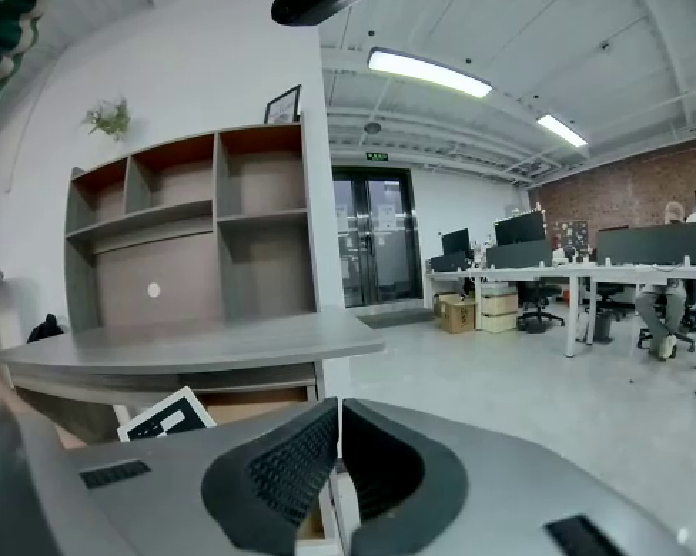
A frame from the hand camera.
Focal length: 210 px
the curved grey desk near column 193, row 342 distance from viewpoint = 0.3 meters
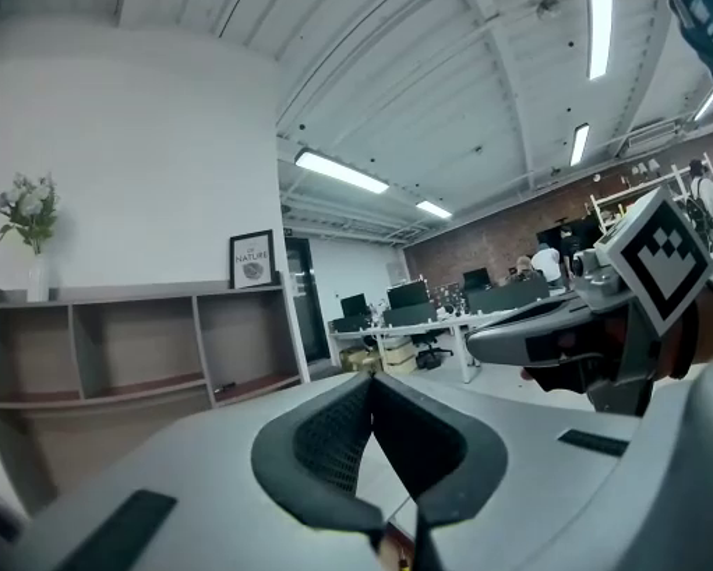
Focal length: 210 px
the surface at column 316, row 257 distance from viewpoint = 4.2 meters
